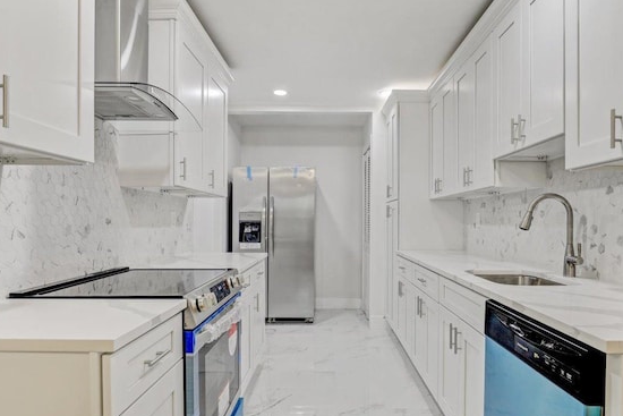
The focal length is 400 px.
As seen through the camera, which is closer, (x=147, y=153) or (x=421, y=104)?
(x=147, y=153)

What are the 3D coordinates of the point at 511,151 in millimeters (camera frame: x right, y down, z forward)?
(1084, -306, 2130)

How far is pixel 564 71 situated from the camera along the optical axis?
5.43ft

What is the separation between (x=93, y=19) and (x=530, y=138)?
1.91 meters

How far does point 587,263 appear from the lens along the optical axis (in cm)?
191

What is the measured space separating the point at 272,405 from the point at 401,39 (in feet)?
8.81

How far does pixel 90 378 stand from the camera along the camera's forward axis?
965 mm

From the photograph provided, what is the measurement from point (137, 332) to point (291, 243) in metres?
3.62

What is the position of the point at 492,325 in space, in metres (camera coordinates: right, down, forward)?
(0.70, 0.46, 1.51)

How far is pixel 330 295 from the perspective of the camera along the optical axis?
5.40m

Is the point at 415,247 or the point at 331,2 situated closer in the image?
the point at 331,2

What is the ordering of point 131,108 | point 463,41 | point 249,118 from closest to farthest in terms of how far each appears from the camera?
point 131,108
point 463,41
point 249,118

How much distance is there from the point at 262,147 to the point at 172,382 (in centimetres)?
436

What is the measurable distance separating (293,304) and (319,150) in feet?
6.85

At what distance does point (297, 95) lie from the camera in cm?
423

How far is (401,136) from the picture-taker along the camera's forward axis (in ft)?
12.4

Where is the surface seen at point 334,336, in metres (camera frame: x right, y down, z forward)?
(0.24, 1.32, 4.08)

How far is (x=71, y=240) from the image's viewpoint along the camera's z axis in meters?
1.88

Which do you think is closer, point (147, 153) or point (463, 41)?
point (147, 153)

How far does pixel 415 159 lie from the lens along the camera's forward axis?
377cm

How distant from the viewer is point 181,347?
141 centimetres

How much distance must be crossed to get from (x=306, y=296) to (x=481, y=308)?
316cm

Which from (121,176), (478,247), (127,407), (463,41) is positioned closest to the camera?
(127,407)
